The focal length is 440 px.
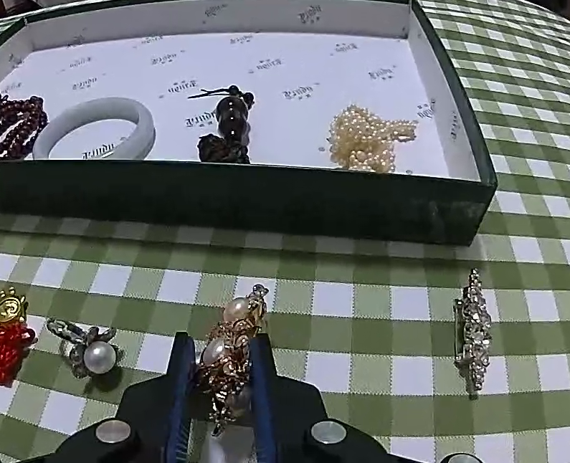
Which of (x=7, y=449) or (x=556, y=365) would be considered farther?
(x=556, y=365)

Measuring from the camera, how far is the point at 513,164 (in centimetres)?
21.4

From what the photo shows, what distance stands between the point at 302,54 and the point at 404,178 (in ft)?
0.575

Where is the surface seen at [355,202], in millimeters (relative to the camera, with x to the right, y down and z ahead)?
(27, -11, 164)

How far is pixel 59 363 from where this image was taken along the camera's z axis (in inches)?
5.56

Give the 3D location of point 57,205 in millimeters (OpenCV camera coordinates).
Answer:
(-104, -13, 185)

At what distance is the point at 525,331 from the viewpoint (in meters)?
0.149

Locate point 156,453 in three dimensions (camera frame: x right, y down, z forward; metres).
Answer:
(-0.022, 0.040, 0.070)

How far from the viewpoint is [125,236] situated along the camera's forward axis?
0.599 ft

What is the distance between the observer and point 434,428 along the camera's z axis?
5.01 inches

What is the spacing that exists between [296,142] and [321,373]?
0.399 ft

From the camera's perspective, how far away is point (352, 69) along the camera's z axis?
27.4cm

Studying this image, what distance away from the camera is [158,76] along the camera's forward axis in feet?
0.907

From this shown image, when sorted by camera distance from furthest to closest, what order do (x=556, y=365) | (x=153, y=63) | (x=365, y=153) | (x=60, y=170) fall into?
1. (x=153, y=63)
2. (x=365, y=153)
3. (x=60, y=170)
4. (x=556, y=365)

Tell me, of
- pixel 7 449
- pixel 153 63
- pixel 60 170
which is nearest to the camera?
pixel 7 449

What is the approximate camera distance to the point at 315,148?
0.715 feet

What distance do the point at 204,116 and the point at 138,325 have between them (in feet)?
0.433

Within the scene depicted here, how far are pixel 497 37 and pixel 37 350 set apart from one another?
0.391m

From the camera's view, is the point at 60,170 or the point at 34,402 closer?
the point at 34,402

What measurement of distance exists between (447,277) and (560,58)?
0.291 meters

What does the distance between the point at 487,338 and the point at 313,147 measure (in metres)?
0.124

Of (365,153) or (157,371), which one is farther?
(365,153)

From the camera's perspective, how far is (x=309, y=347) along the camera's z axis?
5.84 inches
